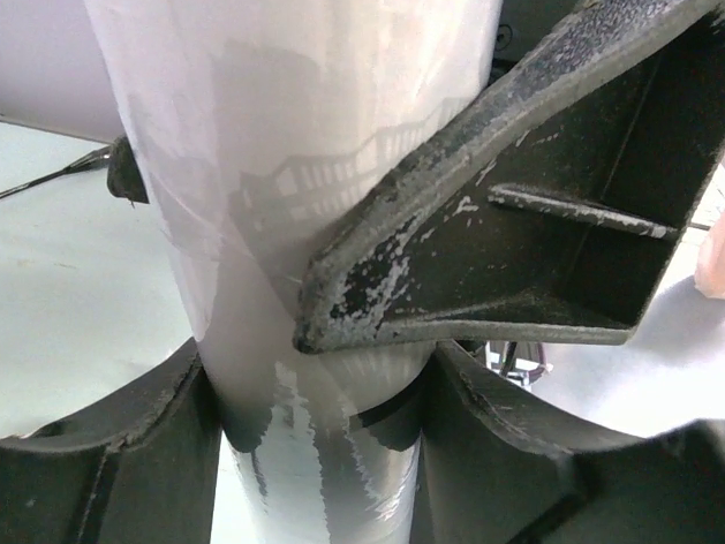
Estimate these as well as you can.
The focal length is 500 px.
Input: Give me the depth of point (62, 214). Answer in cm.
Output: 58.8
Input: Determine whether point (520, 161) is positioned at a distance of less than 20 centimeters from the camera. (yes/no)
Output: Yes
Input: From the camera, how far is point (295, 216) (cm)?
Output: 6.9
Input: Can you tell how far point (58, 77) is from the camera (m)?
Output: 0.726
